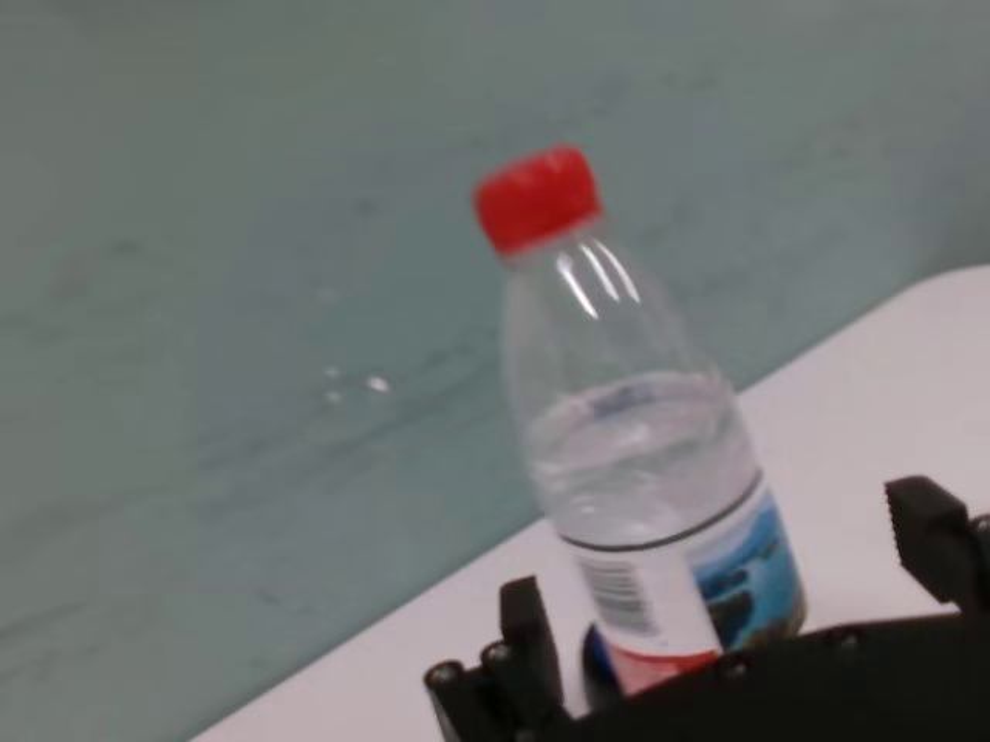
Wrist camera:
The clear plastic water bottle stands 22.8 cm high.
